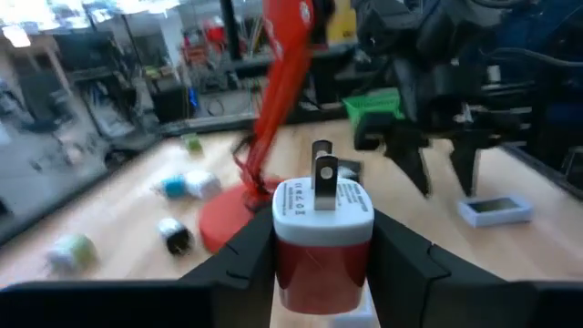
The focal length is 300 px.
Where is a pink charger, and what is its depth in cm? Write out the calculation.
Pixel: (322, 204)
Edges: (276, 234), (371, 234)
Size in pixels = 371 - 276 = 95 px
Physical size ≈ 2.7 cm
Depth = focal length · physical size / size in pixels = 300 · 2.7 / 95 = 8.5 cm
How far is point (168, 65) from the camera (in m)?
4.136
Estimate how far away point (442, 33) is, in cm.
32.9
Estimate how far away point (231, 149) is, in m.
0.673
